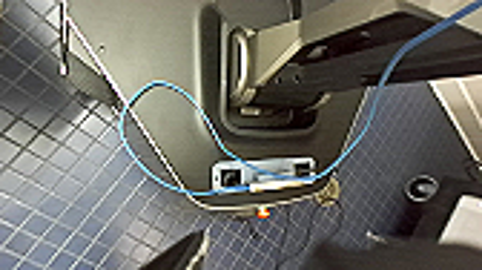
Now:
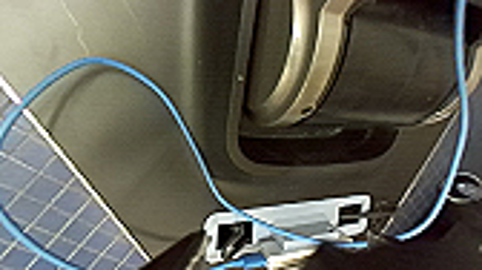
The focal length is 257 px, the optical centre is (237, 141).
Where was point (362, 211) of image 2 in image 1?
[311, 167]
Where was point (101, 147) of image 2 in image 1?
[158, 121]
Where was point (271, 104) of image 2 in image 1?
[239, 90]
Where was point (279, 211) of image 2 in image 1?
[258, 164]
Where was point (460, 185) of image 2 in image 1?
[418, 186]
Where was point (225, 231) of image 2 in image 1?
[224, 174]
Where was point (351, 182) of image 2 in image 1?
[299, 147]
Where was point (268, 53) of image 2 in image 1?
[235, 68]
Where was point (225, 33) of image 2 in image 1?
[215, 63]
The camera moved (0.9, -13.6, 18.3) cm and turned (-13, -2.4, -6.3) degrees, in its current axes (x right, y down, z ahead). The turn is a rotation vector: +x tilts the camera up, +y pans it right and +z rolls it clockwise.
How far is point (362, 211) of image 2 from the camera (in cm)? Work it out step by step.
Match in image 1: (311, 167)
Lens distortion: small
Without the rotation = (311, 167) rotated by (13, 2.4, 6.3) degrees = (323, 117)
Shift in y = 117 - 211 = -94 px
Pixels from centre = 117 - 141 = -24 px
Depth = (focal length * move down - pixels from centre * move ahead) / shift = (257 * (-13.6) - (-24) * 18.3) / (-94) = (-3495.2 - (-439.2)) / (-94) = -3056 / (-94) = 32.5 cm
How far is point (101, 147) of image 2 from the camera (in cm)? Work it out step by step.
Match in image 1: (158, 121)
Lens distortion: small
Without the rotation = (158, 121) rotated by (13, 2.4, 6.3) degrees = (172, 52)
Shift in y = 52 - 147 = -95 px
Pixels from centre = 52 - 141 = -89 px
Depth = (focal length * move down - pixels from centre * move ahead) / shift = (257 * (-13.6) - (-89) * 18.3) / (-95) = (-3495.2 - (-1628.7)) / (-95) = -1866.5 / (-95) = 19.6 cm
